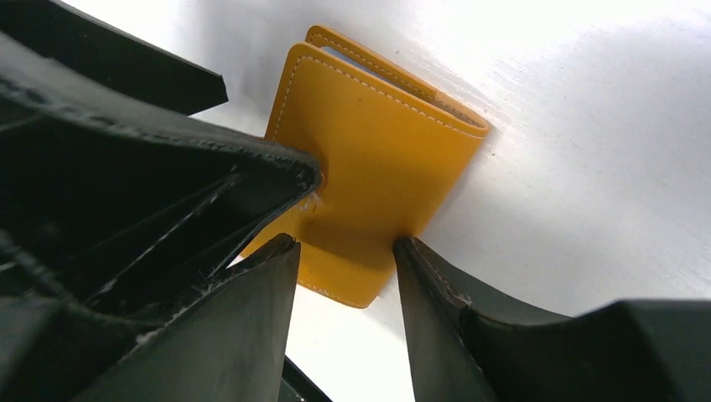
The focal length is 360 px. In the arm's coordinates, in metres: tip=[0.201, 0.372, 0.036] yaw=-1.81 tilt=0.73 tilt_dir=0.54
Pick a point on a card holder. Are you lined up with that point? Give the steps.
Card holder: at (391, 136)
Going straight down, the gripper lands at: (350, 240)
Gap right in the image: about 0.016 m
Gap up in the image: about 0.045 m
Image right, in the arm's axes = (cos(yaw), sin(yaw)) = (cos(-1.81), sin(-1.81)) = (-0.237, -0.972)
Image up, in the arm's axes = (-sin(yaw), cos(yaw)) = (0.972, -0.237)
Move = gap right * image right + gap up * image up = 0.016 * (-0.237, -0.972) + 0.045 * (0.972, -0.237) = (0.040, -0.026) m
Goal = tip + move = (0.201, 0.372) + (0.040, -0.026) = (0.241, 0.346) m
Length of the move = sqrt(0.040^2 + (-0.026)^2) = 0.048 m
Lined up (within 0.02 m)? 0.048 >= 0.02, so no
